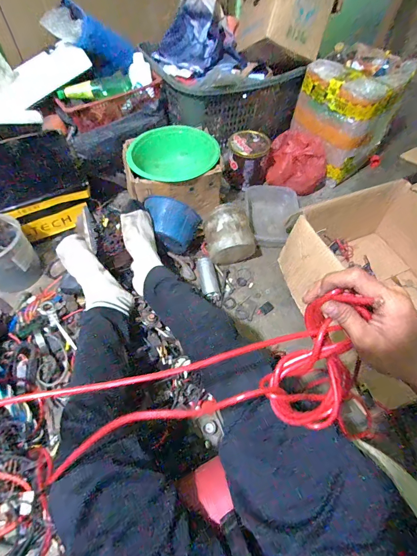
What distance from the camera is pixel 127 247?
2.581 ft

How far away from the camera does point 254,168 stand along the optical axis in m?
1.105

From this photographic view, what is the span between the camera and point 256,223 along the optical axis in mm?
1053

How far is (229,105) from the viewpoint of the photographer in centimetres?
103.2

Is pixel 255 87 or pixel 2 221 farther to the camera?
pixel 255 87

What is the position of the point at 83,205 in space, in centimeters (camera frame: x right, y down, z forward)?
(-40.4, -23.6, 98.7)

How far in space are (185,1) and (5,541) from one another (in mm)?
1566

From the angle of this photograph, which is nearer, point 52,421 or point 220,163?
point 52,421

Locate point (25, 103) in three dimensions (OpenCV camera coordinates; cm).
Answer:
(-52.4, -50.1, 87.5)

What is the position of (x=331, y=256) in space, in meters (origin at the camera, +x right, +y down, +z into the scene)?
(0.287, -0.051, 0.716)

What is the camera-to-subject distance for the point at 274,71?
1.041 meters

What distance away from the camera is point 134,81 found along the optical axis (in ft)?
3.222

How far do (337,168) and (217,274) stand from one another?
0.620 m

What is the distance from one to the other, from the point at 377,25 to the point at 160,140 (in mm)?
1066

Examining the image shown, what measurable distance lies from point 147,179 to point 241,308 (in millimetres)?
453

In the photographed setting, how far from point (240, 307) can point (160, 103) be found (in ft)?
2.394

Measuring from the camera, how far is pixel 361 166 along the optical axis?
3.534 ft

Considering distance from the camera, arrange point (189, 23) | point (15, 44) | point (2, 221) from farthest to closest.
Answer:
point (189, 23) > point (15, 44) > point (2, 221)

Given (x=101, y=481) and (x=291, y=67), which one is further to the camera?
(x=291, y=67)

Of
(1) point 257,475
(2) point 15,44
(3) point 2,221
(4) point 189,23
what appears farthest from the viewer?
(4) point 189,23

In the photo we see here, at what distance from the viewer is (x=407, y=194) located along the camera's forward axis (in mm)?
871

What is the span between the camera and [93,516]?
1.197 ft

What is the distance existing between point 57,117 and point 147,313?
0.665 m
